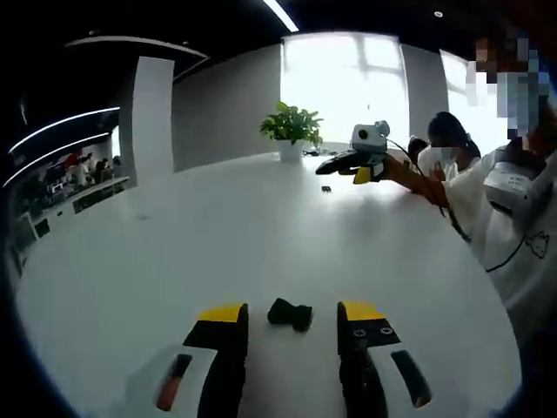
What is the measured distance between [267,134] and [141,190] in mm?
783

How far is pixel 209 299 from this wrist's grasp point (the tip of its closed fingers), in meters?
0.065

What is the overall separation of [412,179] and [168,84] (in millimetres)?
3356

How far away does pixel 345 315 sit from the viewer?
90mm

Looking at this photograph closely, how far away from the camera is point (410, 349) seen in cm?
8.1

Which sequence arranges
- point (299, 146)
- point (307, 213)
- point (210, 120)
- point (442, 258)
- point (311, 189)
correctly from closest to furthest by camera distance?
point (442, 258)
point (307, 213)
point (311, 189)
point (299, 146)
point (210, 120)

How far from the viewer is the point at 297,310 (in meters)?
0.119

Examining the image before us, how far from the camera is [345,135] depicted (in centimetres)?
215.0

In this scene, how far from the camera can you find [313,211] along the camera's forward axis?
309 millimetres

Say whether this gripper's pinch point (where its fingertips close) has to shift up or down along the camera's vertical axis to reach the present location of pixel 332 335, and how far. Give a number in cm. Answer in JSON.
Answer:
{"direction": "down", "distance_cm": 2.9}

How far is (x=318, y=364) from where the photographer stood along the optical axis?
0.085 m

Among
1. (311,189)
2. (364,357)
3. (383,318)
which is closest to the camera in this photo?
(364,357)

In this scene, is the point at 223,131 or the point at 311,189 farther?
the point at 223,131

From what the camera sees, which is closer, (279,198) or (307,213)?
(307,213)

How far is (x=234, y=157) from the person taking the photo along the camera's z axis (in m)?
2.631

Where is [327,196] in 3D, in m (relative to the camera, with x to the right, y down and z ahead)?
(0.087, -0.048, 0.384)

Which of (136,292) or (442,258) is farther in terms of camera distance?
(442,258)

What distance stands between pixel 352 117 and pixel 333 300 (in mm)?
2465

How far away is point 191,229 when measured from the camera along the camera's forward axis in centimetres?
25.0

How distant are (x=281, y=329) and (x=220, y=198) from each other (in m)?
0.335

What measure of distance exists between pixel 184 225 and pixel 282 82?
266.1 centimetres

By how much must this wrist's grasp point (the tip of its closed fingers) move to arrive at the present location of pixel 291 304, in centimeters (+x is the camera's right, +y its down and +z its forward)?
(0.7, 1.6, 0.9)

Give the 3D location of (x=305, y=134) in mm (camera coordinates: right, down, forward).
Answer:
(101, -469, 947)

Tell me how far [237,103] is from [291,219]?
274.1 centimetres

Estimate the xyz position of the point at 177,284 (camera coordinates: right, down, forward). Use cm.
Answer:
(-10.5, 6.2, 14.6)

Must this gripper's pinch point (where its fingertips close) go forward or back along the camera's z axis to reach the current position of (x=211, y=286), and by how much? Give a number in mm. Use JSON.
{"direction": "forward", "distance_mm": 24}

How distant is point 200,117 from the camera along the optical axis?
2477mm
